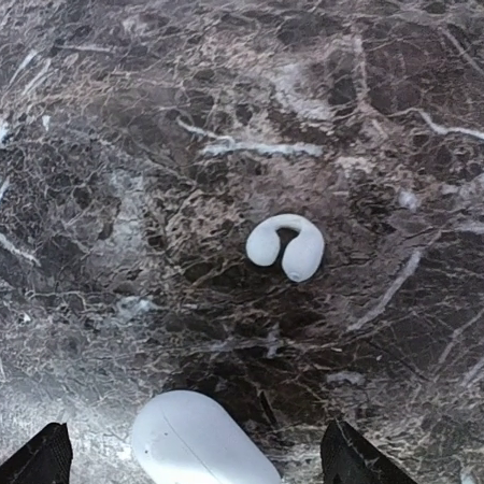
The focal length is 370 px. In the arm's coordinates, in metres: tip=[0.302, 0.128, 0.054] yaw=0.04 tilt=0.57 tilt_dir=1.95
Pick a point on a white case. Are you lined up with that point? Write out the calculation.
White case: pixel (205, 457)
Going straight down, the gripper lands at: (213, 416)
Offset right in the picture: about -0.002 m
Offset up in the picture: about -0.014 m
Picture right, in the arm's axes = (cos(yaw), sin(yaw)) = (cos(0.04), sin(0.04)) = (0.999, 0.040)
Picture up, in the arm's axes = (-sin(yaw), cos(yaw)) = (-0.040, 0.999)
Move = offset right * picture right + offset up * picture up = -0.002 * (0.999, 0.040) + (-0.014) * (-0.040, 0.999) = (-0.001, -0.014) m
New position = tip + move = (0.302, 0.128) + (-0.001, -0.014) = (0.301, 0.114) m
Length of the move = sqrt((-0.001)^2 + (-0.014)^2) = 0.014 m
Lined up (within 0.02 m)? 0.014 < 0.02, so yes
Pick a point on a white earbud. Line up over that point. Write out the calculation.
White earbud: pixel (286, 245)
Going straight down, the gripper lands at: (213, 416)
Offset right in the picture: about 0.025 m
Offset up in the picture: about 0.060 m
Picture right, in the arm's axes = (cos(yaw), sin(yaw)) = (cos(0.04), sin(0.04)) = (0.999, 0.040)
Picture up, in the arm's axes = (-sin(yaw), cos(yaw)) = (-0.040, 0.999)
Move = offset right * picture right + offset up * picture up = 0.025 * (0.999, 0.040) + 0.060 * (-0.040, 0.999) = (0.023, 0.061) m
New position = tip + move = (0.302, 0.128) + (0.023, 0.061) = (0.325, 0.189) m
Length of the move = sqrt(0.023^2 + 0.061^2) = 0.065 m
Lined up before moving (within 0.02 m)? 0.065 >= 0.02, so no
